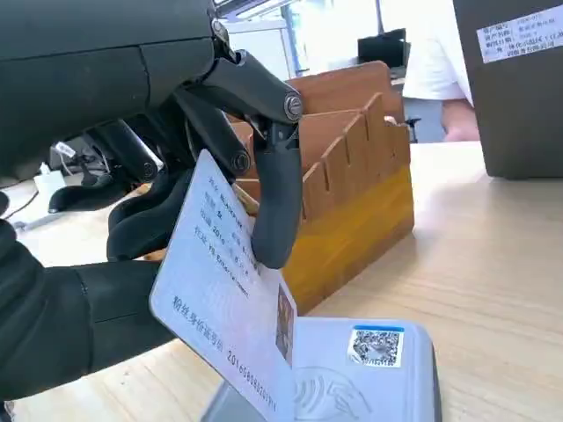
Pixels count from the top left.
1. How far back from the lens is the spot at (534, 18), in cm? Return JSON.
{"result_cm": 27.2}
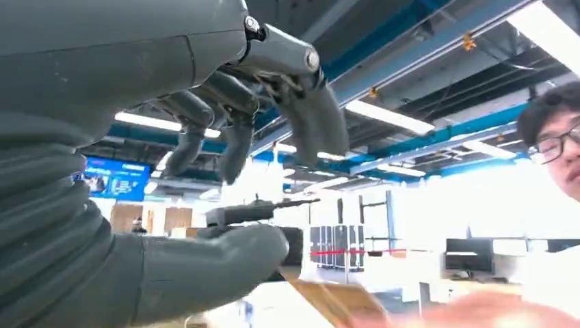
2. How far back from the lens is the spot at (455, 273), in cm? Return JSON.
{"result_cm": 236.3}
